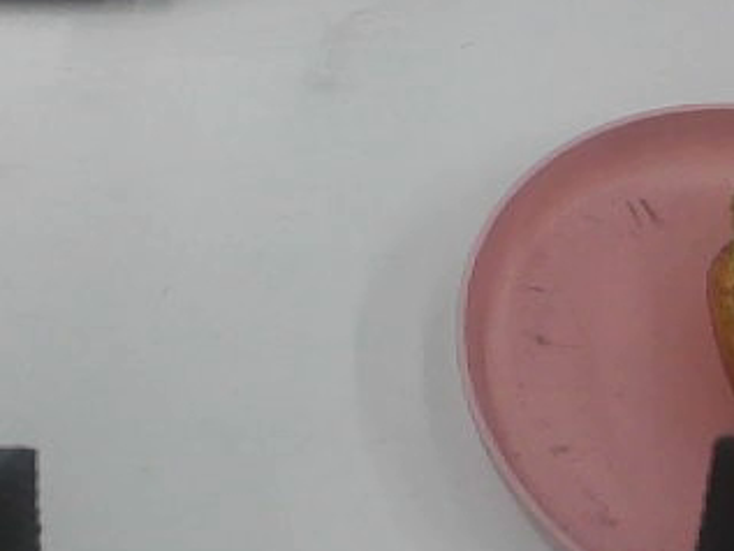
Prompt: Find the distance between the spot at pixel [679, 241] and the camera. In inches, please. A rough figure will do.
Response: 17 inches.

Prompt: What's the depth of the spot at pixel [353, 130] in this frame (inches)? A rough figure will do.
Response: 19 inches.

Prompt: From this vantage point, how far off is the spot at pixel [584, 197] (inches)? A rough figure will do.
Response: 17 inches.

